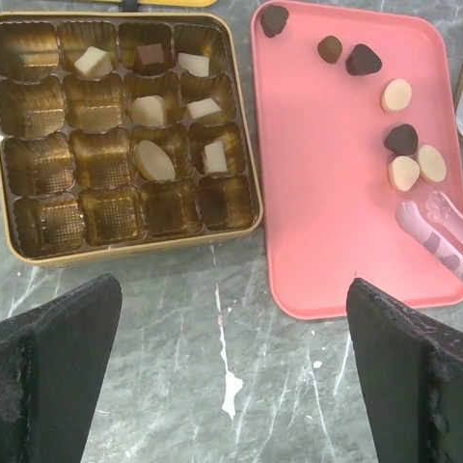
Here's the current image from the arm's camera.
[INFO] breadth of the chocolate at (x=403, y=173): 3 cm.
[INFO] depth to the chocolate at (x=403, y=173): 41 cm.
